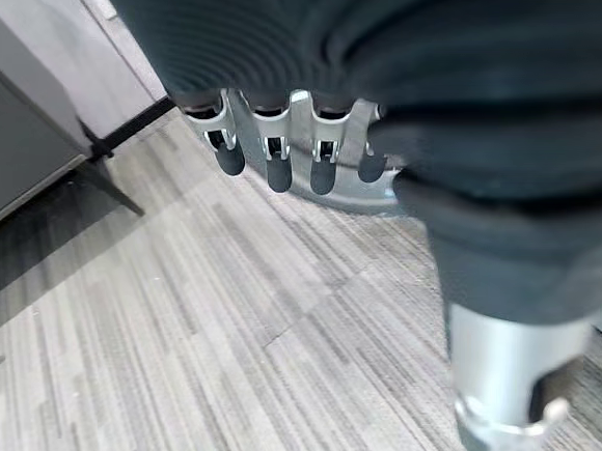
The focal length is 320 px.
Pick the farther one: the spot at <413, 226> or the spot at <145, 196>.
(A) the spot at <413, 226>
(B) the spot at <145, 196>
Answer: B
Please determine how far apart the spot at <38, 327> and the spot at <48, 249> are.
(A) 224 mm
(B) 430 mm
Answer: A
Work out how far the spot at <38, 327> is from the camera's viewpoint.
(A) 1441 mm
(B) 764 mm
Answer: B
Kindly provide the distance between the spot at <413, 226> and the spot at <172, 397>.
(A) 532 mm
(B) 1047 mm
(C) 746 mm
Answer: A
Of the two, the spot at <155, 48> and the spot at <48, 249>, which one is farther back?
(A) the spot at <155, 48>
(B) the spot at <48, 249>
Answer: B
